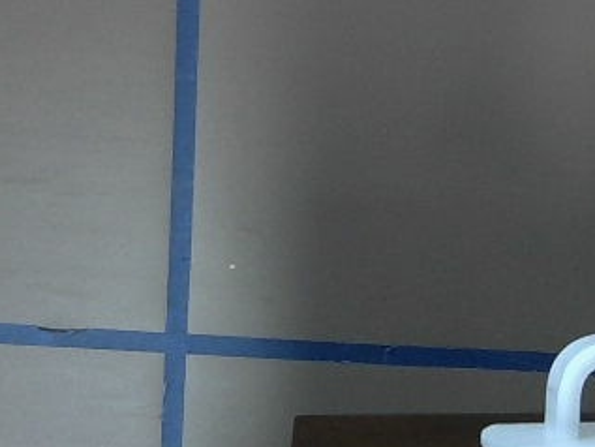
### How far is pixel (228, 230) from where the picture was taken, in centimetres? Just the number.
40.3

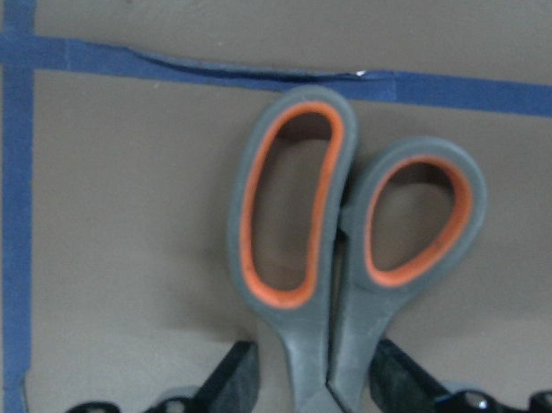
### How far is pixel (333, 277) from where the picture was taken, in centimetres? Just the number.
13.5

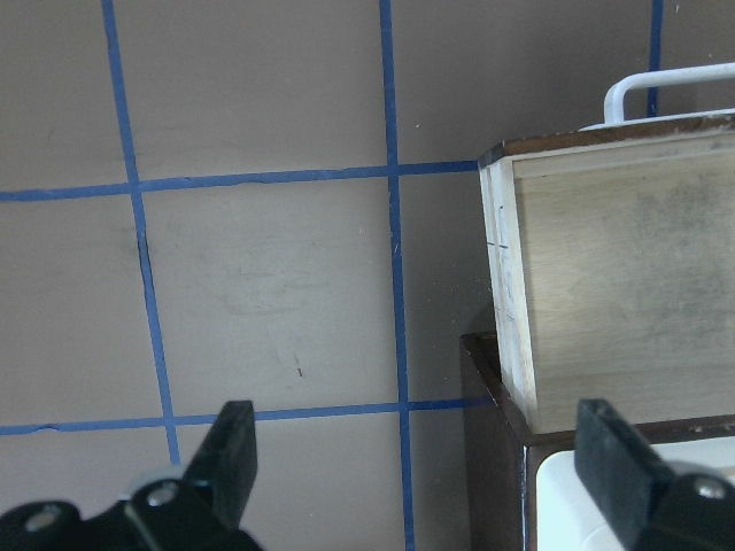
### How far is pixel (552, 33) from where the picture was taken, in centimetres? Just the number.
47.7

